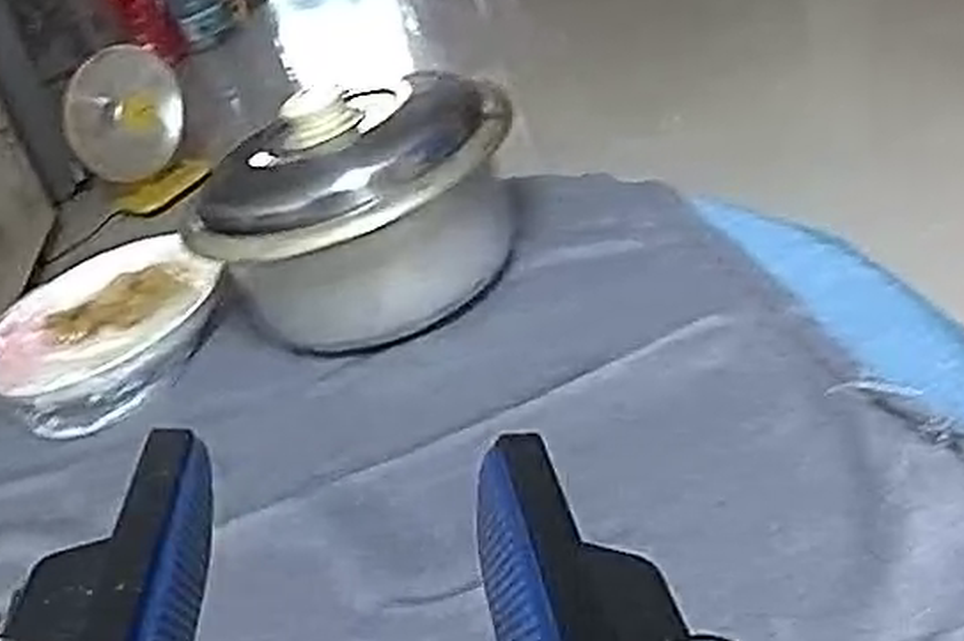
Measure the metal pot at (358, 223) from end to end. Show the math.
Real size ≈ 19.2 cm
Opposite edges: (194, 250), (507, 188)
Size in the image = sqrt((507 - 194)^2 + (250 - 188)^2) = 319 px
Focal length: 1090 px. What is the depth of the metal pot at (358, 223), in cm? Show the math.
Depth = focal length * real size / size in the image = 1090 * 19.2 / 319 = 65.6 cm
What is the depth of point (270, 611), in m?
0.47
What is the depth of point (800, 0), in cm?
253.4
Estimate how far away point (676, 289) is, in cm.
58.8
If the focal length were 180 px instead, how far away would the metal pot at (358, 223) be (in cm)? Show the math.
Depth = focal length * real size / size in the image = 180 * 19.2 / 319 = 10.8 cm
